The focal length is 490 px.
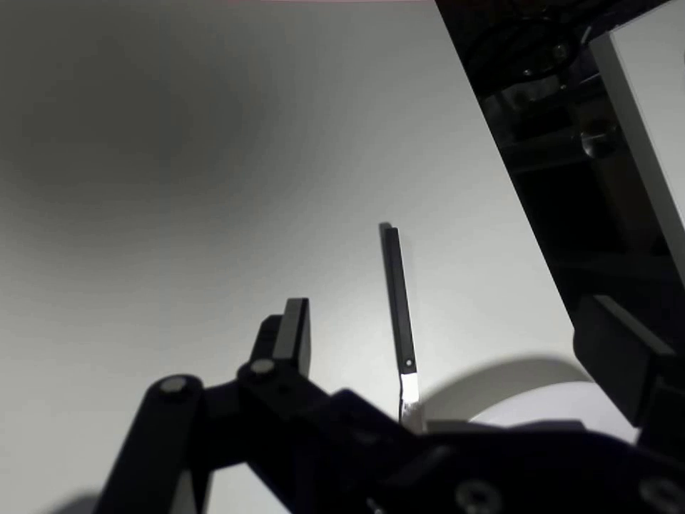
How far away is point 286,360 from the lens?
119mm

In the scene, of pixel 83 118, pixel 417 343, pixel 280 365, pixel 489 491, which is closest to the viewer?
pixel 489 491

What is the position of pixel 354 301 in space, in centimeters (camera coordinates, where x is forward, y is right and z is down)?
(36.9, 0.9, 3.4)

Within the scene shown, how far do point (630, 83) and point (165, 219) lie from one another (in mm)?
372

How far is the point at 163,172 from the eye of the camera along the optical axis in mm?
340

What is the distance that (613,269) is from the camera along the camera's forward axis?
625 millimetres

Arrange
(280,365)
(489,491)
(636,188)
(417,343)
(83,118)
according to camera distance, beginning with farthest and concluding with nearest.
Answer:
1. (636,188)
2. (417,343)
3. (83,118)
4. (280,365)
5. (489,491)

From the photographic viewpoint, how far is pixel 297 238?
0.360m

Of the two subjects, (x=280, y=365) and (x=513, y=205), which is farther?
(x=513, y=205)

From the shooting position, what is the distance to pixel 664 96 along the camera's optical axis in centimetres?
39.4

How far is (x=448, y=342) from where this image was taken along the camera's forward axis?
38.5 cm

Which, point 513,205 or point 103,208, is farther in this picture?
point 513,205

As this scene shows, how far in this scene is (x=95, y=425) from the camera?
0.340 meters

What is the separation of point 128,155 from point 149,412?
0.911 feet

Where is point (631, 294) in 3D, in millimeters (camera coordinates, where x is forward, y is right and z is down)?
(597, 354, 46)

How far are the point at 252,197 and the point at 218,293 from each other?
73mm

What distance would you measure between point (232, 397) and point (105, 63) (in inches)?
11.87

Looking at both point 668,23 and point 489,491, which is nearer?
point 489,491

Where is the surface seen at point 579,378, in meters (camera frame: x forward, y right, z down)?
(0.407, 0.198, 0.102)

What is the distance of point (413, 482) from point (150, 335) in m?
0.307

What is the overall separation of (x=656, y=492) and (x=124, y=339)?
1.099 ft

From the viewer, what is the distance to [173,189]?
0.342 metres

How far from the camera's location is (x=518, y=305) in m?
0.394
